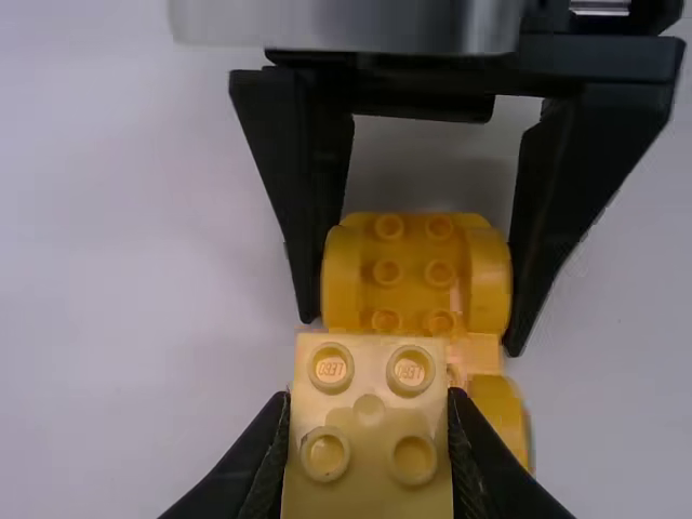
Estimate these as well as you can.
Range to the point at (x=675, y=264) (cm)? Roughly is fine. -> From the viewpoint of this photo, the point at (x=675, y=264) is 15 cm away.
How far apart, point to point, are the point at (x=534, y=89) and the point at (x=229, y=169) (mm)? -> The point at (x=229, y=169) lies at a distance from the point at (x=534, y=89) of about 129 mm.
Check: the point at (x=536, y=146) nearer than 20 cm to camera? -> yep
